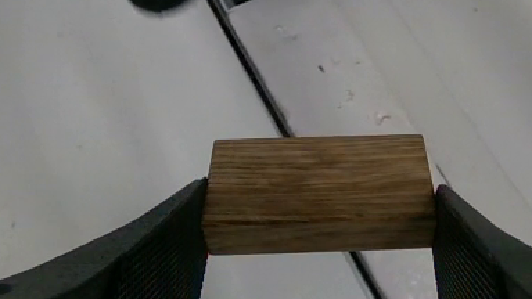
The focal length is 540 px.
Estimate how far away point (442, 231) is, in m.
0.132
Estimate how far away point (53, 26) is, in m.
0.432
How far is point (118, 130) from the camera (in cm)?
40.6
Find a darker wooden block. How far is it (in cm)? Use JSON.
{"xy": [284, 194], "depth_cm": 14.1}
